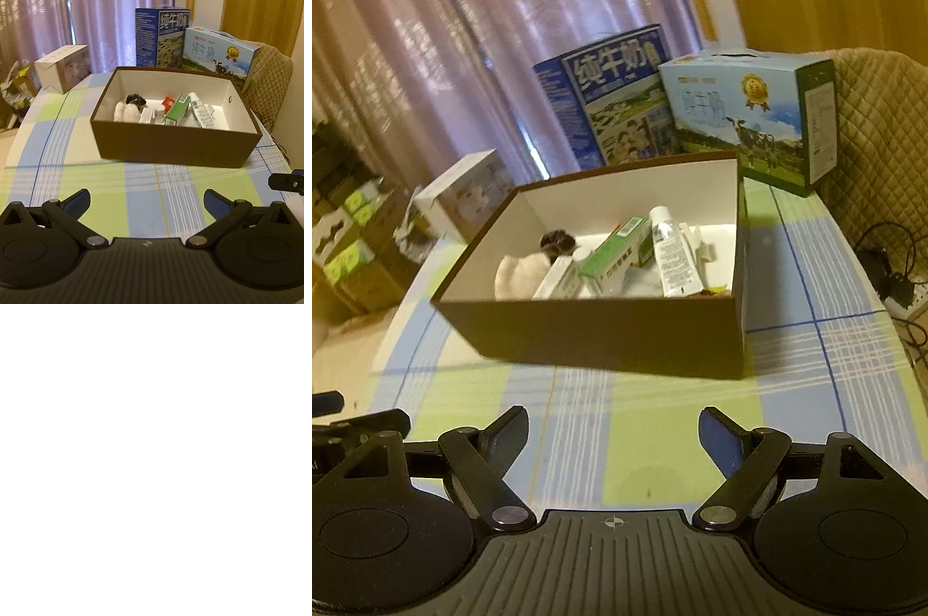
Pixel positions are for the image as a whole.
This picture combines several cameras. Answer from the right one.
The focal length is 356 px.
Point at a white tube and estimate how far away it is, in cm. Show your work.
Pixel: (672, 254)
Edge pixels: (655, 255), (693, 246)
Apparent size = sqrt((693 - 655)^2 + (255 - 246)^2) = 39 px
Actual size: about 4.8 cm
Depth = focal length * actual size / apparent size = 356 * 4.8 / 39 = 43.8 cm
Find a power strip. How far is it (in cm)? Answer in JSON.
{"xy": [912, 294], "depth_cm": 57.1}
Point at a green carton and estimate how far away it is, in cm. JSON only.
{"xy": [614, 254], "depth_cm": 42.1}
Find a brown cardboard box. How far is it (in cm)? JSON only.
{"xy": [605, 332], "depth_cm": 32.2}
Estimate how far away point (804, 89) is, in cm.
33.4
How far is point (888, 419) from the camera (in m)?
0.243
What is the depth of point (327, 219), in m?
1.194
